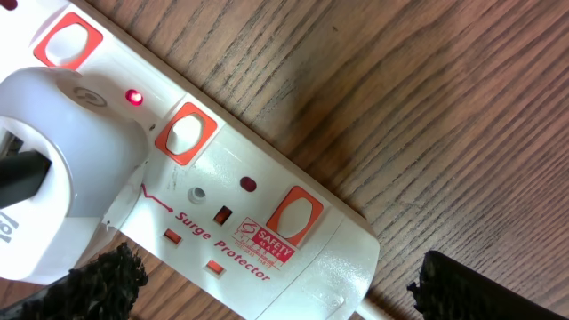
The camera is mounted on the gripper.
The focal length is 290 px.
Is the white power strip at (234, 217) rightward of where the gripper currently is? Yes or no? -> no
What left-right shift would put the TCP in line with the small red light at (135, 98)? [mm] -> It's 56 mm to the left.
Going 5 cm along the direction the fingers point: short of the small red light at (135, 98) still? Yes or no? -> no
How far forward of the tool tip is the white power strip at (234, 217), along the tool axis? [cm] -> Around 2.5 cm to go.
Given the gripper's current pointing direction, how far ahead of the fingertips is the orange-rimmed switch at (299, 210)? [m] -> About 0.027 m.
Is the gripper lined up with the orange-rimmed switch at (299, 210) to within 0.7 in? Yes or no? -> yes
